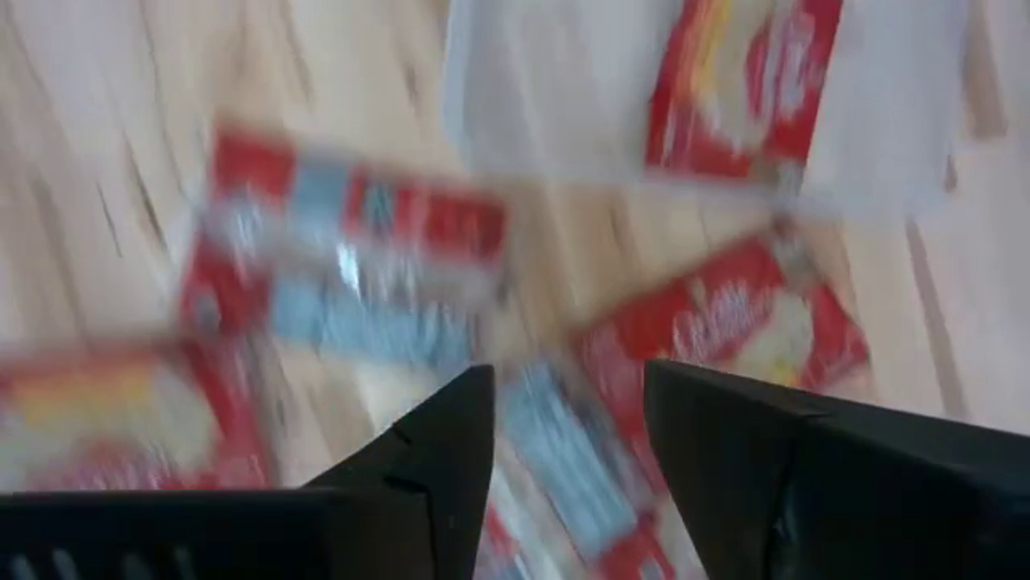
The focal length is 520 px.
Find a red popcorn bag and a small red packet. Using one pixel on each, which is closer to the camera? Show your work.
Red popcorn bag: pixel (131, 416), depth ~ 27.6 cm
Small red packet: pixel (742, 78), depth ~ 30.9 cm
Depths: 27.6 < 30.9
Answer: red popcorn bag
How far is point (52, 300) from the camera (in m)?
0.288
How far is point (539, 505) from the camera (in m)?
0.312
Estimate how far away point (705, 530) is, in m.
0.078
